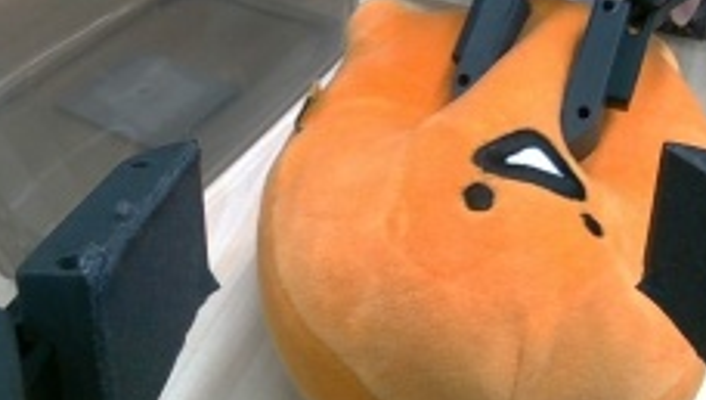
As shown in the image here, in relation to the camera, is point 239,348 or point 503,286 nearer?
point 503,286

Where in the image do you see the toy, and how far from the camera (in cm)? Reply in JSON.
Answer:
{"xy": [456, 311], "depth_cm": 13.4}

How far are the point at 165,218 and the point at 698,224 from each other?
0.225ft

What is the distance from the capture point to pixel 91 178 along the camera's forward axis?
8.33 inches

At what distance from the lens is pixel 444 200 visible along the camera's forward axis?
140 mm

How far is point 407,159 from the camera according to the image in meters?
0.146

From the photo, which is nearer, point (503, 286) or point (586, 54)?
point (503, 286)

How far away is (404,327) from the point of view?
0.448ft

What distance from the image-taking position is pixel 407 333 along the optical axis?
0.448 feet

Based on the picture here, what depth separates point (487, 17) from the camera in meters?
0.171

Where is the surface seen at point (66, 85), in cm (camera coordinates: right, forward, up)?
(-7.9, 18.5, 3.2)

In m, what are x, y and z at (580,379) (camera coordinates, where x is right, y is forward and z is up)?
(0.045, 0.135, -0.035)

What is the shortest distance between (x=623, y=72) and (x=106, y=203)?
12.9 centimetres

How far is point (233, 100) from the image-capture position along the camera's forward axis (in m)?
0.254

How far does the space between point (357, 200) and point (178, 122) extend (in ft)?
0.351

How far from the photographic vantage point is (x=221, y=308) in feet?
0.757

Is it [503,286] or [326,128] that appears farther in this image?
[326,128]

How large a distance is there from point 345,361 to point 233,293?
9.9 cm
